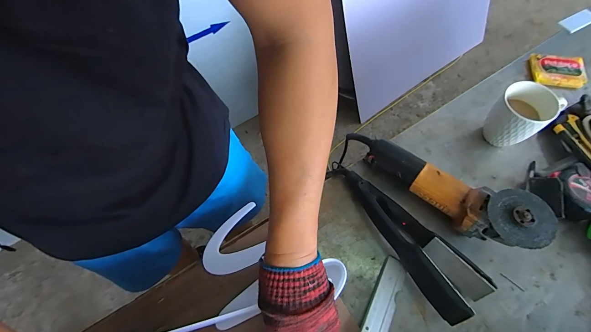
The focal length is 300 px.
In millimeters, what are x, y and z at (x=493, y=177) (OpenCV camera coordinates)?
(359, 20, 548)

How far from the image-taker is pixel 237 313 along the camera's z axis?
1.444 ft

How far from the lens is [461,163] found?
56.7 cm

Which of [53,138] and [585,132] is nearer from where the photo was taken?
[53,138]

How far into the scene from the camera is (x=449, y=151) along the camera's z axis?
0.574 metres

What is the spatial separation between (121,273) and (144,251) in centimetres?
9.3

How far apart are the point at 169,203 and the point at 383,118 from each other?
1.257 meters

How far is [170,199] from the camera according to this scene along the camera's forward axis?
18.14 inches

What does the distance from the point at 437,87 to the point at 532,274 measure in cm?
124.8

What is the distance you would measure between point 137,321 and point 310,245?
298 millimetres

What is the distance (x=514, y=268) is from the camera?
481 millimetres

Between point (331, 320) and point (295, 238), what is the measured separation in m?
0.111

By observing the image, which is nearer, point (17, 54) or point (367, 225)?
point (17, 54)

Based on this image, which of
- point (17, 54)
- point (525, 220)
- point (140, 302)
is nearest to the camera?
point (17, 54)

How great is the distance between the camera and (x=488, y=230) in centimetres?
45.4

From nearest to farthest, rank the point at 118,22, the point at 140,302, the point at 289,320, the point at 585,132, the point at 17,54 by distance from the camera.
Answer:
the point at 17,54
the point at 118,22
the point at 289,320
the point at 140,302
the point at 585,132

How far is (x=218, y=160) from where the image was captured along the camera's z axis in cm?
52.4

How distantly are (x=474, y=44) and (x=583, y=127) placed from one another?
1.276 m

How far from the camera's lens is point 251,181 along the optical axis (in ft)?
2.193

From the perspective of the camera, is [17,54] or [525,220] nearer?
[17,54]

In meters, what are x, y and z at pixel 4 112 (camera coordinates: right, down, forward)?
(-0.187, -0.034, 0.194)

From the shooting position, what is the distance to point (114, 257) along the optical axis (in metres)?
0.518

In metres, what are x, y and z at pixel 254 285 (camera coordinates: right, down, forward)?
(-0.063, 0.182, 0.460)
